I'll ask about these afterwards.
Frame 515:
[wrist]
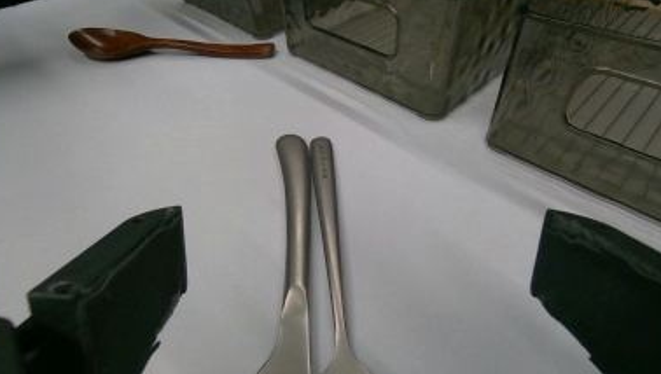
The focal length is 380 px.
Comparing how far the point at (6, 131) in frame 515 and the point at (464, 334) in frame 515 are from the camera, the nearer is the point at (464, 334) in frame 515.
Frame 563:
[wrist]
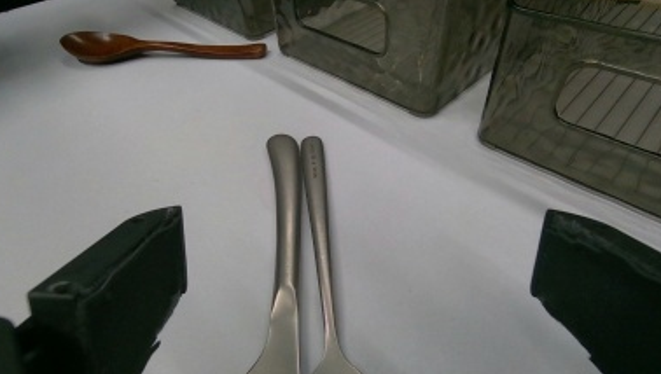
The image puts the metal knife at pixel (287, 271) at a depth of 16.5 cm.
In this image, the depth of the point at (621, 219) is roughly 17.5 cm.
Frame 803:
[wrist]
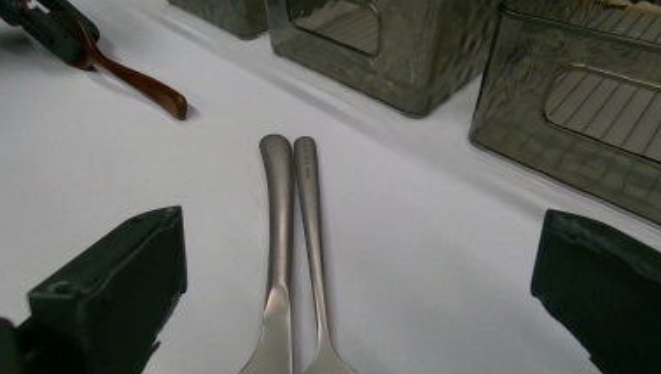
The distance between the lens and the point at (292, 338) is 14.7 cm.
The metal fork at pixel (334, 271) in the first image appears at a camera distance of 16.5 cm.
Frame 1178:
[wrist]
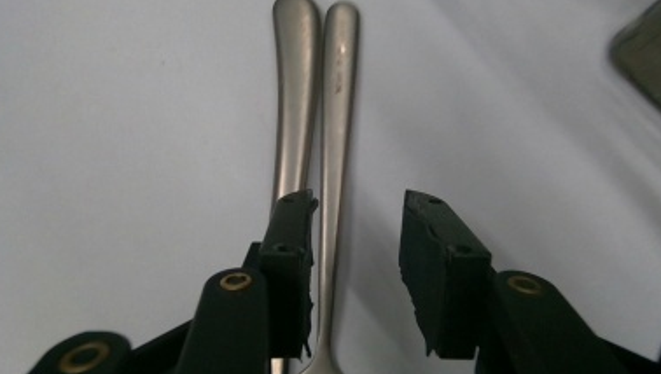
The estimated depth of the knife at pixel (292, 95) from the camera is 13.8 cm.
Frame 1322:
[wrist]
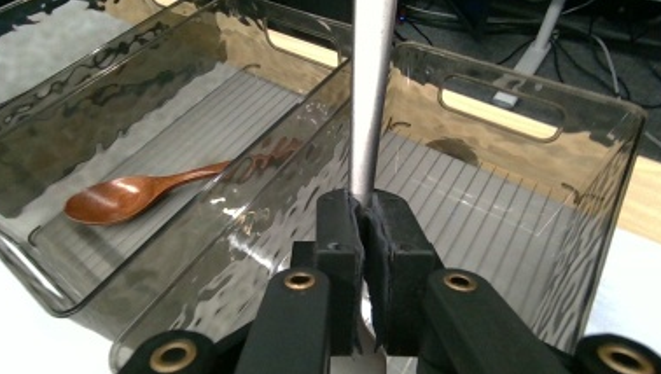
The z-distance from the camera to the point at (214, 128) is 33.9 cm.
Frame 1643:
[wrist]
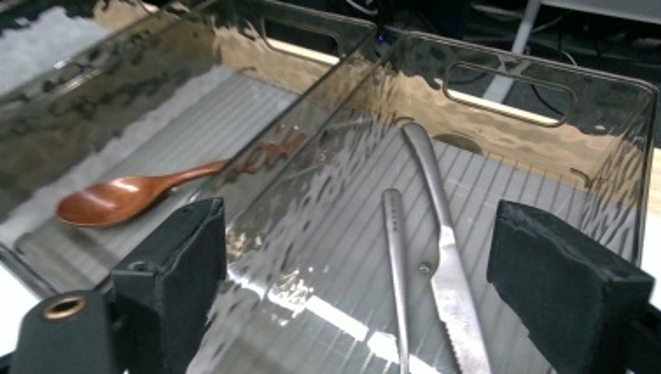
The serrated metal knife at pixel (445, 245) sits 23.8 cm from the camera.
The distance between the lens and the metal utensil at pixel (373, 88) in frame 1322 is 8.4 cm.
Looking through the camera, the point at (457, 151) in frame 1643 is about 29.5 cm away.
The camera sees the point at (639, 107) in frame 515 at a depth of 23.7 cm.
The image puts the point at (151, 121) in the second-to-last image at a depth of 34.1 cm.
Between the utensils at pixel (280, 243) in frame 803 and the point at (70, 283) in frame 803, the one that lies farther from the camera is the utensils at pixel (280, 243) in frame 803.
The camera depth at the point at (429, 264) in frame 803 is 16.8 cm.
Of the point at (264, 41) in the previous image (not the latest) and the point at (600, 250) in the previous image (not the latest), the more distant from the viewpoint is the point at (264, 41) in the previous image (not the latest).
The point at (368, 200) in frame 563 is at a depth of 19.5 cm.
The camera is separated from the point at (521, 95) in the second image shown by 18.8 cm.
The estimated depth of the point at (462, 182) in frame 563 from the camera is 19.8 cm.
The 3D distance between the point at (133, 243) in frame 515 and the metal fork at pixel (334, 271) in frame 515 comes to 10.7 cm.
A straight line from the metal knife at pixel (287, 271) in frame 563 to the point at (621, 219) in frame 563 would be 15.3 cm long.
